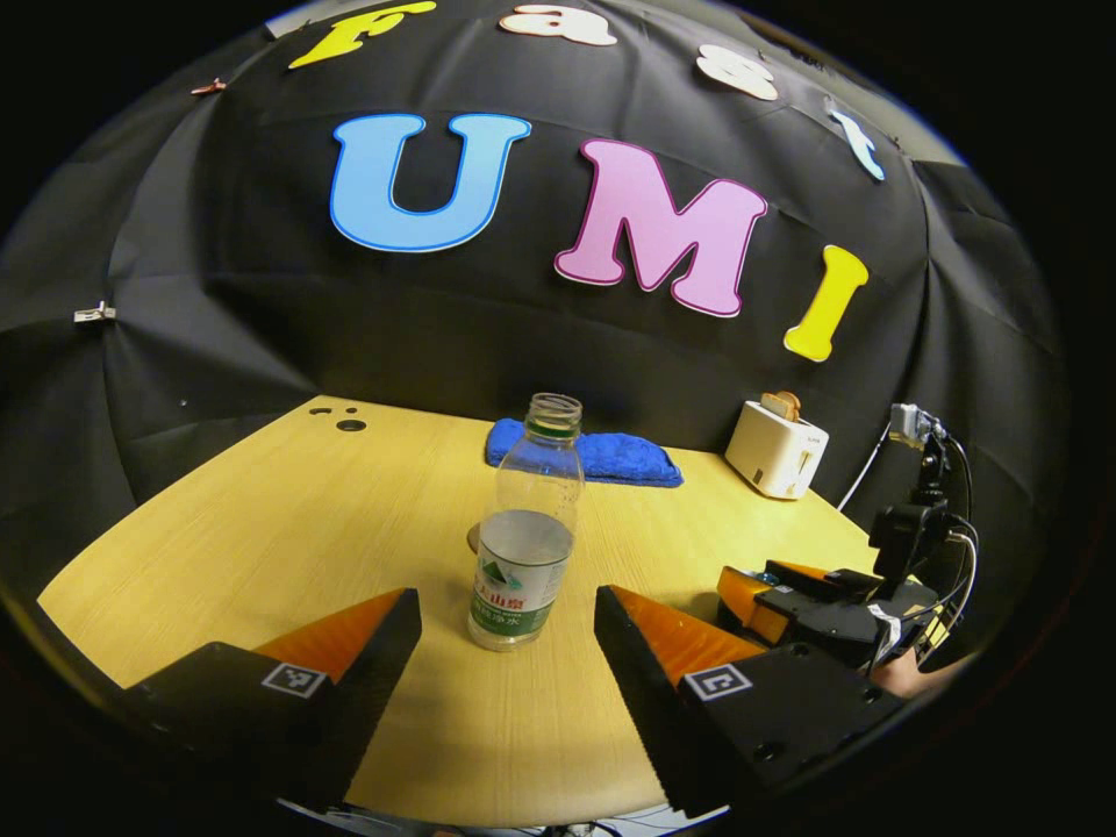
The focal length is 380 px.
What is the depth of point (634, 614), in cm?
12.0
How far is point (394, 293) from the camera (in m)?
0.56
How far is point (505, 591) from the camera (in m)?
0.21
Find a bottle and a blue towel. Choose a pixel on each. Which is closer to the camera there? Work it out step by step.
Bottle: pixel (524, 553), depth ≈ 19.9 cm
Blue towel: pixel (622, 460), depth ≈ 59.9 cm
Comparison: 19.9 < 59.9
Closer: bottle
